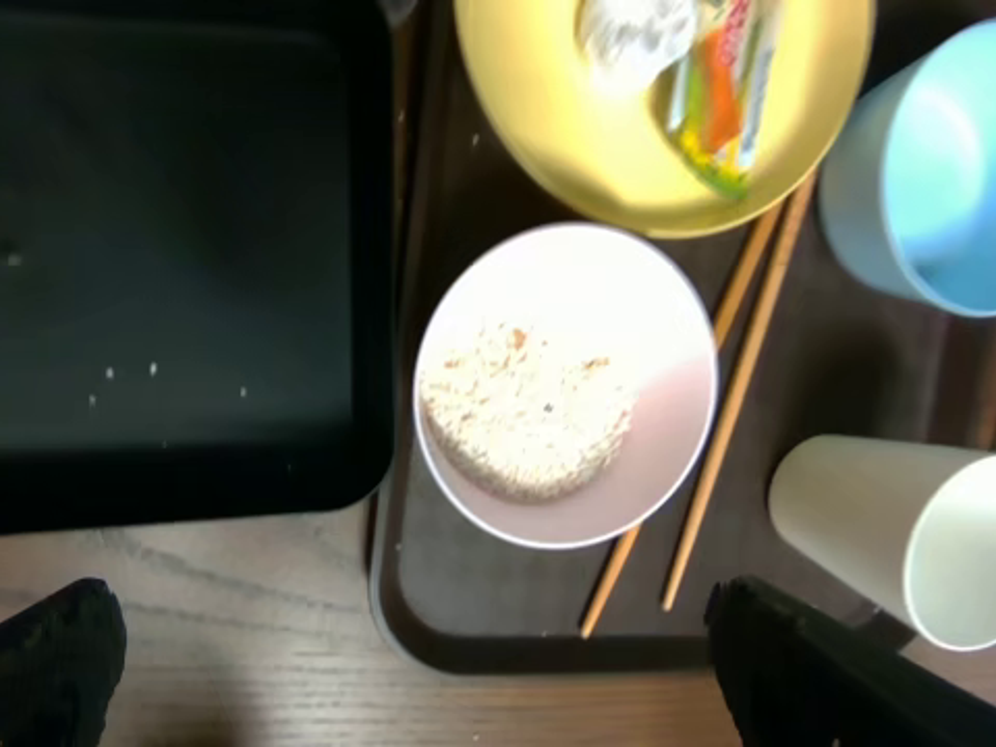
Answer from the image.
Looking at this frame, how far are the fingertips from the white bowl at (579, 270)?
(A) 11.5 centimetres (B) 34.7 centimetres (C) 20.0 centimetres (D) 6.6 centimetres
C

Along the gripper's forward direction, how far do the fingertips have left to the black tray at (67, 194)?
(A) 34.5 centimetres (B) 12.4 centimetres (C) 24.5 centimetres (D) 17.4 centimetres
D

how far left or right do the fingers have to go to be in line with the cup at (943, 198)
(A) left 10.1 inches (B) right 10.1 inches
B

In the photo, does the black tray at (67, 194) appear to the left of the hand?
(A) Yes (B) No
A

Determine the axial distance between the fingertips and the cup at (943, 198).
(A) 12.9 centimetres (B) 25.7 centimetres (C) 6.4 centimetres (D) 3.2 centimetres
B

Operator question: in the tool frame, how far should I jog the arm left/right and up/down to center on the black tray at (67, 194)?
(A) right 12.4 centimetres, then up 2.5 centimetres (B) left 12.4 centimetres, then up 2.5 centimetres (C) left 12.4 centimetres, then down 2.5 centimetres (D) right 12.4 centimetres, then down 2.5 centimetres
B

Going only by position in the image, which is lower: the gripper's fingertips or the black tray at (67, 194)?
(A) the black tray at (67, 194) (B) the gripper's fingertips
B

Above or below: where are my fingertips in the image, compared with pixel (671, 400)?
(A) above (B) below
B

